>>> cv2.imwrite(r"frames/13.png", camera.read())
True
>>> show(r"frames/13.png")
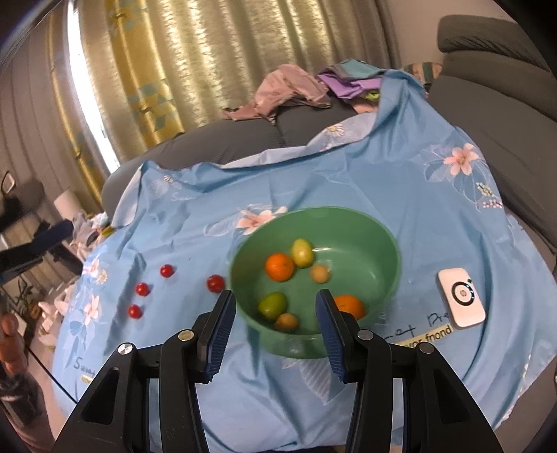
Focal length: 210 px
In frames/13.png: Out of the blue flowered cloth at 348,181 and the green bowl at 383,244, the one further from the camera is the blue flowered cloth.
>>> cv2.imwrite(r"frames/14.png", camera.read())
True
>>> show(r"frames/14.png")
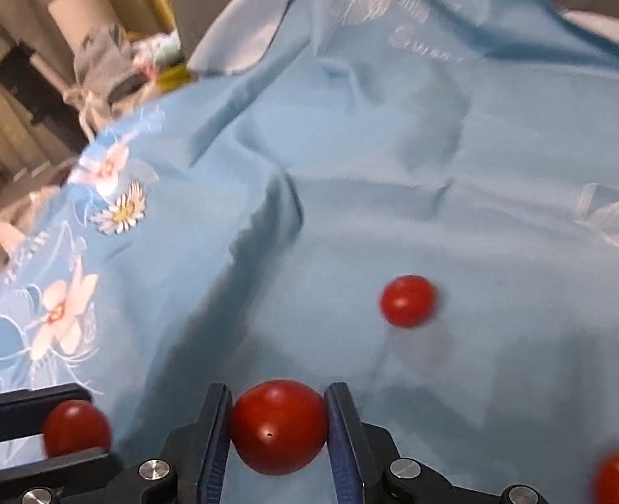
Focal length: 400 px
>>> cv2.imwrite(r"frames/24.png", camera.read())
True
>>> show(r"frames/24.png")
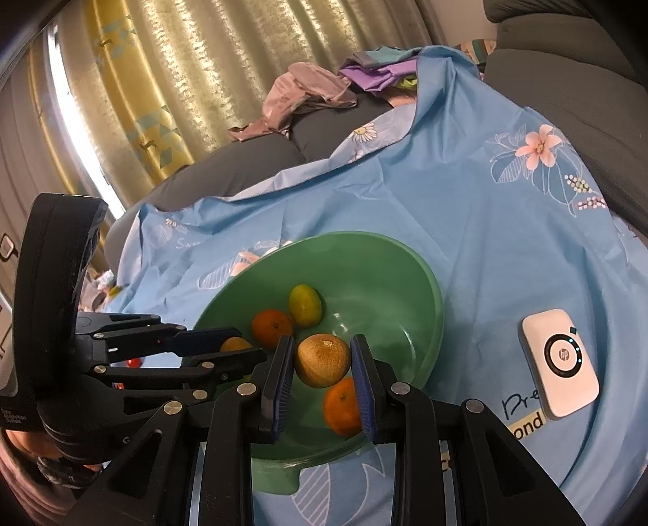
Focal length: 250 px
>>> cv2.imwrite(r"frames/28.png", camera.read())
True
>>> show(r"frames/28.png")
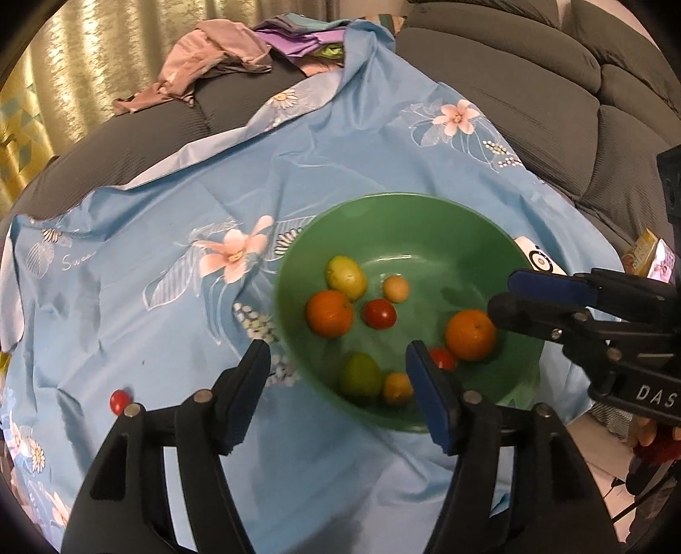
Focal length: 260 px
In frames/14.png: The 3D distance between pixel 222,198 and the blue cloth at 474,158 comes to 0.180 m.
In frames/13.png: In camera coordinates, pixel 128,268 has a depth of 0.401 m.
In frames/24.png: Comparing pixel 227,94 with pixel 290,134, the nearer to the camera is pixel 290,134.
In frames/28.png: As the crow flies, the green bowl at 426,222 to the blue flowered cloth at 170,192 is 0.465 m.
